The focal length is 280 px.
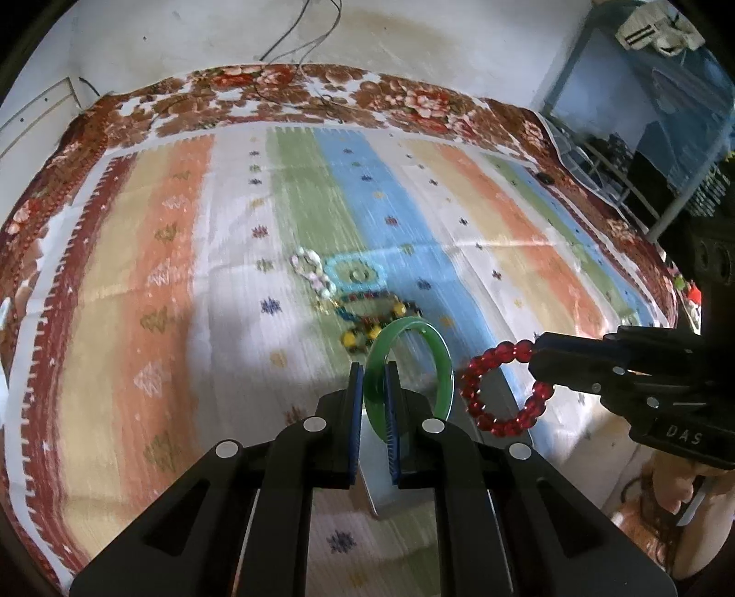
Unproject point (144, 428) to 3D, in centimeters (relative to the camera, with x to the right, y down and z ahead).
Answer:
(-20.1, 11.0, 17.0)

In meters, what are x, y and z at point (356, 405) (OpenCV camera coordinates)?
(-0.005, 0.034, 0.091)

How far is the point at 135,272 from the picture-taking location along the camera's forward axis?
10.01 inches

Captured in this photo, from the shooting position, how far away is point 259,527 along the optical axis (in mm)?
41

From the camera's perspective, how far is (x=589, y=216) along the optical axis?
741mm

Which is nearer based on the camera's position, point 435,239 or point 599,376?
point 599,376

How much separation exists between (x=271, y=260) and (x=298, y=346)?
4.58 inches

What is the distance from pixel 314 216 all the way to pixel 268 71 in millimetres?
768

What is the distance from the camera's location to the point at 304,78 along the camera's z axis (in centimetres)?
69.4

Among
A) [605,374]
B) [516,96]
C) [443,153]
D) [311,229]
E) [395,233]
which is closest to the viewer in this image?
[605,374]

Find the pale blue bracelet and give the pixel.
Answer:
(354, 276)

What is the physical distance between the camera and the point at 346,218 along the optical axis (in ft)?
1.28

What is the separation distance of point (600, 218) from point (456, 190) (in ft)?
2.33

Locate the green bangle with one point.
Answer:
(407,368)

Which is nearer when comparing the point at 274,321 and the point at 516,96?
the point at 274,321

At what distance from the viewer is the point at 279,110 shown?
58.5cm

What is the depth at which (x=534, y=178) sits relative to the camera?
2.587 feet

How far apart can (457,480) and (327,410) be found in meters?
0.05

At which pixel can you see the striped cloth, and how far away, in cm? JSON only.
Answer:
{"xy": [138, 322], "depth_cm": 22.4}

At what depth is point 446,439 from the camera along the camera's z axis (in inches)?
2.81
